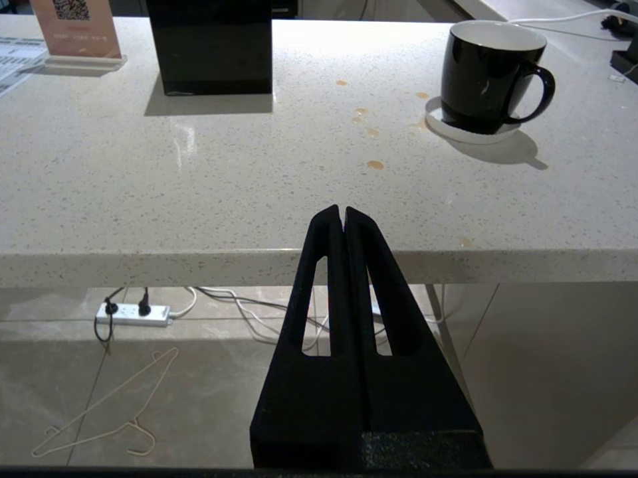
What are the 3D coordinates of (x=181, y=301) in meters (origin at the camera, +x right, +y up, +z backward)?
(-0.441, -0.201, -1.353)

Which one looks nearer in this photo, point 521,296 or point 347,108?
point 347,108

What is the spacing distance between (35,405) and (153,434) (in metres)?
0.34

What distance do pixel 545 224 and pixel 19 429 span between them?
1.27m

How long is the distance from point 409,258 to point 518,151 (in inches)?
8.42

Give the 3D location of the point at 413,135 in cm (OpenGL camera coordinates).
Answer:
(10.2, 11.4, -48.3)

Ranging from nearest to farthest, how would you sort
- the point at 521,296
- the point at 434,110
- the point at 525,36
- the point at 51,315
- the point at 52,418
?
the point at 525,36 < the point at 434,110 < the point at 521,296 < the point at 52,418 < the point at 51,315

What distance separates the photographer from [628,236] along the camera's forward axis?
1.228 ft

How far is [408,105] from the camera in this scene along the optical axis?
1.775ft

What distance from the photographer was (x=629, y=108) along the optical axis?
0.56m

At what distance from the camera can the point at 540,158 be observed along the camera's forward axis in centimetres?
46.2

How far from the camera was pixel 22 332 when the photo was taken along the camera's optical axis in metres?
1.25

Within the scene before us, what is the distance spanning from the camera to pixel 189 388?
3.768ft

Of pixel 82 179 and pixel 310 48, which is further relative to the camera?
pixel 310 48

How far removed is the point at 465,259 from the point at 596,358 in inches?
17.40

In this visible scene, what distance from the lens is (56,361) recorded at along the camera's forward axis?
3.893 feet

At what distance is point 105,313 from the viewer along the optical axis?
4.196 feet

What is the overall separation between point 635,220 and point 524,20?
2.084 ft

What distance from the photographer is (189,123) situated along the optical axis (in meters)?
0.48

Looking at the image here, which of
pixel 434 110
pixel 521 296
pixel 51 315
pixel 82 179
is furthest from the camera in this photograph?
pixel 51 315

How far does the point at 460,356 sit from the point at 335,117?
862 mm

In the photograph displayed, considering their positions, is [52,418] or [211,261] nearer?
[211,261]

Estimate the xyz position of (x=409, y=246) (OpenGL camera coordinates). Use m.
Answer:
(0.071, -0.006, -0.349)
